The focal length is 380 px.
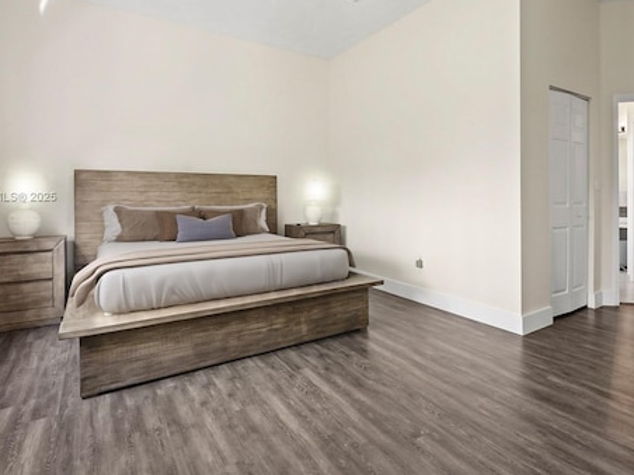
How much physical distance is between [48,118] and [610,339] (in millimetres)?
5372

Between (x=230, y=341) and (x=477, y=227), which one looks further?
(x=477, y=227)

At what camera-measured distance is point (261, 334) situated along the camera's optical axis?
273cm

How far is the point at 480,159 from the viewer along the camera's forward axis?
3271 mm

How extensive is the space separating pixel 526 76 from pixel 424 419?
269 cm

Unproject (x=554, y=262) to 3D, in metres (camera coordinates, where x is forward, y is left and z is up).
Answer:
(3.42, -2.17, -0.21)

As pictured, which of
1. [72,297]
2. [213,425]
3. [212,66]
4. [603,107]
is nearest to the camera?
[213,425]

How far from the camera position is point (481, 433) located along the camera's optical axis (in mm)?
1853

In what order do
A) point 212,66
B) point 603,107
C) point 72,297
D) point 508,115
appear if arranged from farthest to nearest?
point 212,66 > point 603,107 > point 508,115 > point 72,297

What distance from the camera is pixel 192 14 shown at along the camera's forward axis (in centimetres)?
397

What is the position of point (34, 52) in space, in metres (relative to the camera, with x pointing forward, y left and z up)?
(3.56, 2.75, 1.82)

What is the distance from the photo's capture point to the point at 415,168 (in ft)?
13.0

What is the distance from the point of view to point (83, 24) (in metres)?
3.71

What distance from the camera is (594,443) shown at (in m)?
1.76

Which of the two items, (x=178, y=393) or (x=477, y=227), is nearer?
(x=178, y=393)

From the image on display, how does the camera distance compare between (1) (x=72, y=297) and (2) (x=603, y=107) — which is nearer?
(1) (x=72, y=297)

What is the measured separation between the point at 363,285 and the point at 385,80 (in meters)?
2.58

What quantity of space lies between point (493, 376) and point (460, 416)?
0.55m

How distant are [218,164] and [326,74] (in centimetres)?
211

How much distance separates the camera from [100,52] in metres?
3.82

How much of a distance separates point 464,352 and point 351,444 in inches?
52.5

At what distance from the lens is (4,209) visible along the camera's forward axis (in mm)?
3596

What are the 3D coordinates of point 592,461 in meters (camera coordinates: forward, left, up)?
(1.65, -1.15, -0.92)
